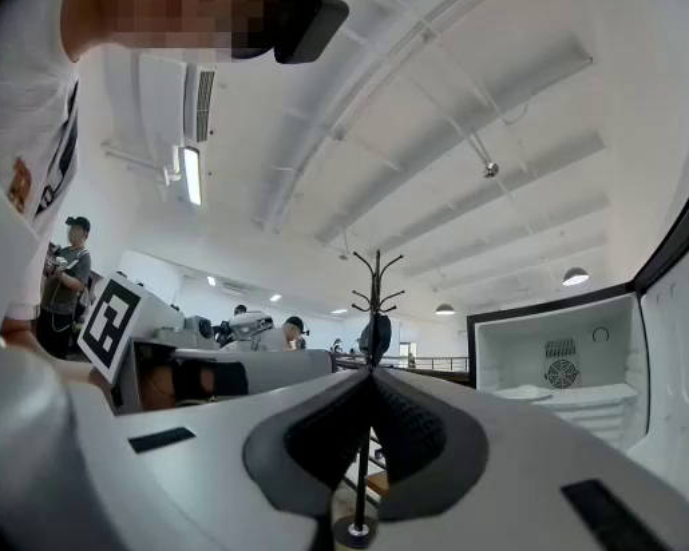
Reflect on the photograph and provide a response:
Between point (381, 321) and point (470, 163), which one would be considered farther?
point (470, 163)

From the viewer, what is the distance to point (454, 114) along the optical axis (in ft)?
7.03

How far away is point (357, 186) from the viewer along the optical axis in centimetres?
365.5

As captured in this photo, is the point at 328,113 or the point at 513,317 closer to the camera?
the point at 513,317

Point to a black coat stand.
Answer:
[373,309]

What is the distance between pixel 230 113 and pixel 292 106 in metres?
0.96

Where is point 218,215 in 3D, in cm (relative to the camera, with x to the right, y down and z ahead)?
(-314.4, -143.0, 455.3)

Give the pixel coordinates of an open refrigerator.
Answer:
(562, 364)

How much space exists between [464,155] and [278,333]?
374.2 centimetres

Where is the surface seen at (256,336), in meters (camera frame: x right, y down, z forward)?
(-0.930, 0.637, 2.032)

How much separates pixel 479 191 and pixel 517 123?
1.52 metres

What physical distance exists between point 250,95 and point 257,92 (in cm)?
11.1

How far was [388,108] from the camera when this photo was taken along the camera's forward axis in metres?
2.27

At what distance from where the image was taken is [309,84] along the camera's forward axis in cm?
202.3

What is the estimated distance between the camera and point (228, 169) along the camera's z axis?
329.6 cm

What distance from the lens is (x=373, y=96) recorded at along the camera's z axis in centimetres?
202.9

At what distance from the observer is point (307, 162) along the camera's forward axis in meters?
3.10

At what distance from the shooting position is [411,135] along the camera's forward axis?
2.62m

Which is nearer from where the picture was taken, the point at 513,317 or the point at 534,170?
the point at 513,317
